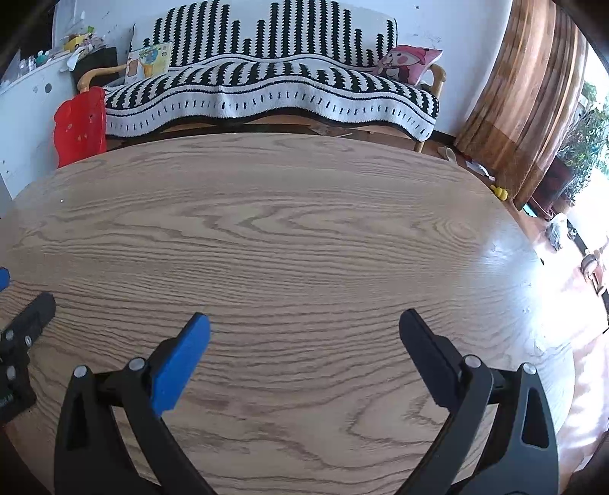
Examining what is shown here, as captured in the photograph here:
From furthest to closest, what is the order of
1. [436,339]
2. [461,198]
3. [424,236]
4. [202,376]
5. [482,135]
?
[482,135], [461,198], [424,236], [202,376], [436,339]

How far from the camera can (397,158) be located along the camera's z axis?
13.53 inches

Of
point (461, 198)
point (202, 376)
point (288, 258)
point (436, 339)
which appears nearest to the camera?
point (436, 339)

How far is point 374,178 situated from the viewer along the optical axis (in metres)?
0.292

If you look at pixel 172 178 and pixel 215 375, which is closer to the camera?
pixel 215 375

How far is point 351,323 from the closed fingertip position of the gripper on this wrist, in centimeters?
5.3

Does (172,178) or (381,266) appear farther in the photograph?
(172,178)

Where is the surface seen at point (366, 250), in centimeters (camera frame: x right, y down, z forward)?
(5.6, 0.1, 21.3)

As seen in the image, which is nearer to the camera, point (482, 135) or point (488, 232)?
point (488, 232)

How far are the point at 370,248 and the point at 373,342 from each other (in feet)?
0.296

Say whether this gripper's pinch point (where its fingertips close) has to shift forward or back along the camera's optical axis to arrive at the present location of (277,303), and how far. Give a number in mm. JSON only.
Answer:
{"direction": "forward", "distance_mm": 41}

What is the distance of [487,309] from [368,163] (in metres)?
0.251

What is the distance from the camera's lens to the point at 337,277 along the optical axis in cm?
19.0

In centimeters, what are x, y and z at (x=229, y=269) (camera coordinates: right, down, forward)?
(-6.3, 1.6, 18.3)

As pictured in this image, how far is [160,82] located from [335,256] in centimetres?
96.2

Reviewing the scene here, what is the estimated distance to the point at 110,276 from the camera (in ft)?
0.522

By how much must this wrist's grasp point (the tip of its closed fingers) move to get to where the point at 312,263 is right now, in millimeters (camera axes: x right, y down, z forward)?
(5, -25, 68)

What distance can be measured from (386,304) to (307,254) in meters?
0.079

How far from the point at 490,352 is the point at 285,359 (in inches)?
7.48

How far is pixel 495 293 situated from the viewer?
197mm

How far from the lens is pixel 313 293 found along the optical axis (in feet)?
0.589

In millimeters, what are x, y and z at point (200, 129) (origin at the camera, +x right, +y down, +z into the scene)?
(-409, -465, 752)

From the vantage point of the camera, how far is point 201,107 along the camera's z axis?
66.5 centimetres

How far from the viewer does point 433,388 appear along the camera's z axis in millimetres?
68

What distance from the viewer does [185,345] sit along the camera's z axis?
0.081 m

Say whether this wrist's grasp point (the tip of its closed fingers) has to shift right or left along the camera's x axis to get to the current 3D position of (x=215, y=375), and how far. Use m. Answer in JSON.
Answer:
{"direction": "left", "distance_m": 0.061}

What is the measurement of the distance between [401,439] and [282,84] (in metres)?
0.915
